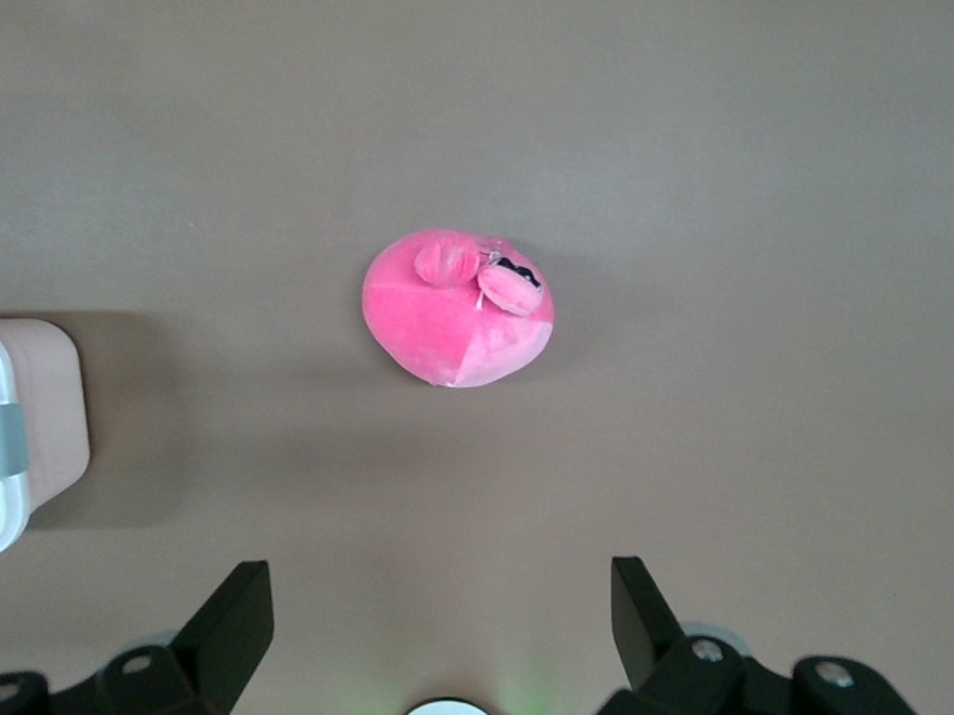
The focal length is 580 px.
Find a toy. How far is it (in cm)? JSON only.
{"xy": [455, 313], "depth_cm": 49.4}
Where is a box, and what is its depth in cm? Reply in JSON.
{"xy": [39, 416], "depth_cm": 55.9}
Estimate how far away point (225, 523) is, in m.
0.681
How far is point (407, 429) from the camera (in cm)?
66.4
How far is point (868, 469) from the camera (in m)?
0.674
